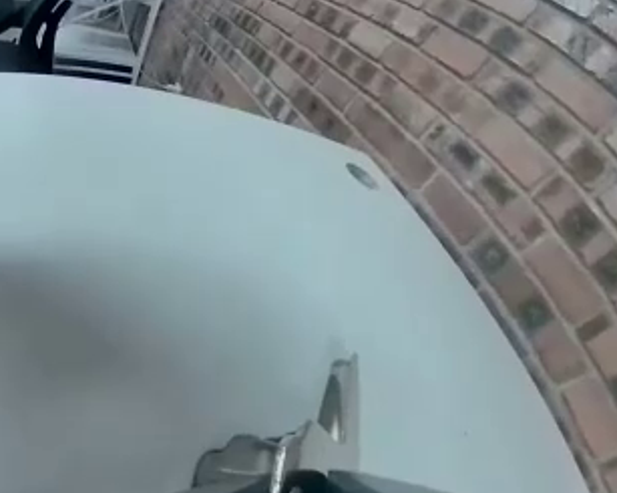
How distant is the flat white table @ 69,246 from the point at 388,81? Give it in cm. approximately 55 centimetres
What's the difference between how far the point at 475,349 is and how far the flat white table @ 69,246 is from the camera? Give it in cm. approximately 14 centimetres
i need the depth for the point at 179,290
Give it in cm. approximately 16 centimetres
How far are the point at 545,161 and the point at 475,349 from each other? Give it in cm. approximately 27 centimetres
Say whether the point at 417,369 is located less than 8.8 centimetres from the camera that shot this. (yes/no) no
What's the length of the vector from the point at 306,256 to the point at 157,318? Give it in cm. approximately 13 centimetres
